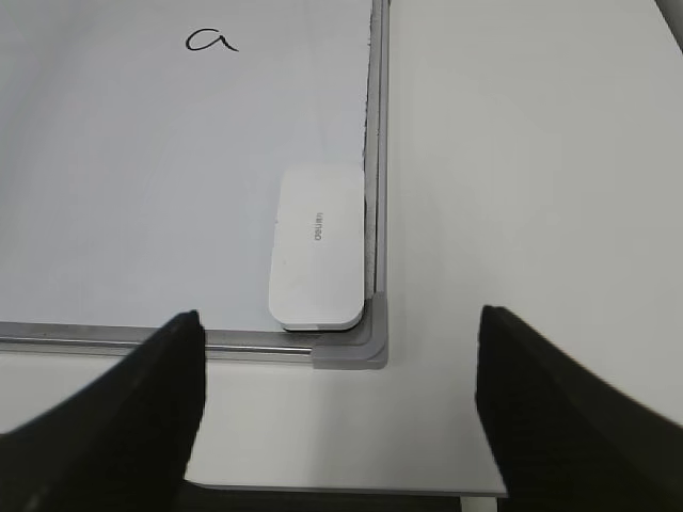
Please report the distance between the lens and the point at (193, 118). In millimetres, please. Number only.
463
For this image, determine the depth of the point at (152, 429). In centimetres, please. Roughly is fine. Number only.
9
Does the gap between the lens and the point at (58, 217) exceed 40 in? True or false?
false
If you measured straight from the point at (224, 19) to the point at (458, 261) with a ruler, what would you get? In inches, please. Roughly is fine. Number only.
14
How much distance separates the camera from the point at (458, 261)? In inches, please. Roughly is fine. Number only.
15
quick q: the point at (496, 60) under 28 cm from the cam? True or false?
false
